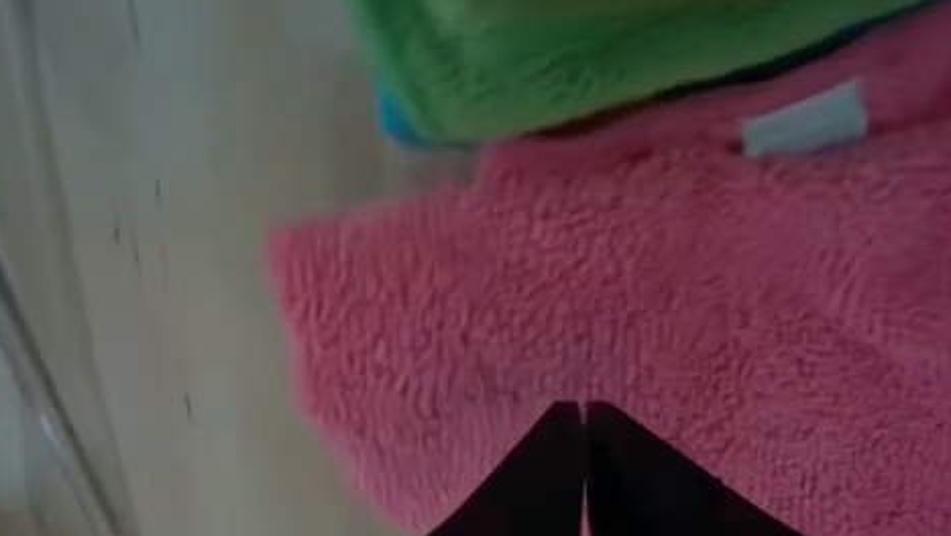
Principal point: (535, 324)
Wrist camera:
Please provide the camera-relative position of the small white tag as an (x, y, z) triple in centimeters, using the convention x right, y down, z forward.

[5.0, -3.5, 11.5]

